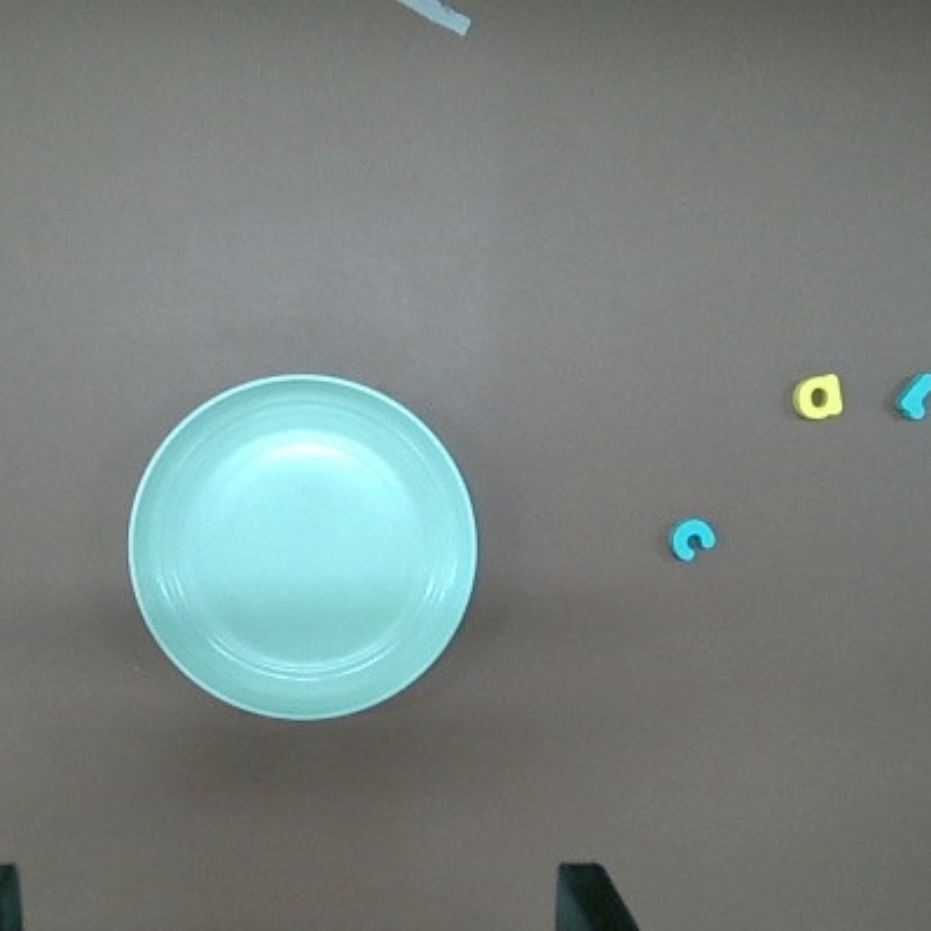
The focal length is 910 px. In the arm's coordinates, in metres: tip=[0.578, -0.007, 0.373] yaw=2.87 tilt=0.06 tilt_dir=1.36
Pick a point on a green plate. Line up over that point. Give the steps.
Green plate: pixel (302, 529)
Where the gripper would land: (329, 552)
Gap right in the image ≈ -0.015 m
Gap up in the image ≈ 0.014 m
Image right, in the arm's axes = (cos(yaw), sin(yaw)) = (cos(2.87), sin(2.87)) = (-0.963, 0.268)
Image up, in the arm's axes = (-sin(yaw), cos(yaw)) = (-0.268, -0.963)
Move = gap right × image right + gap up × image up = -0.015 × (-0.963, 0.268) + 0.014 × (-0.268, -0.963) = (0.011, -0.018) m
Target = tip + move = (0.578, -0.007) + (0.011, -0.018) = (0.589, -0.025) m
Length of the move = √(0.011² + (-0.018)²) = 0.021 m
Already lined up (within 0.02 m)? 0.021 ≥ 0.02, so no
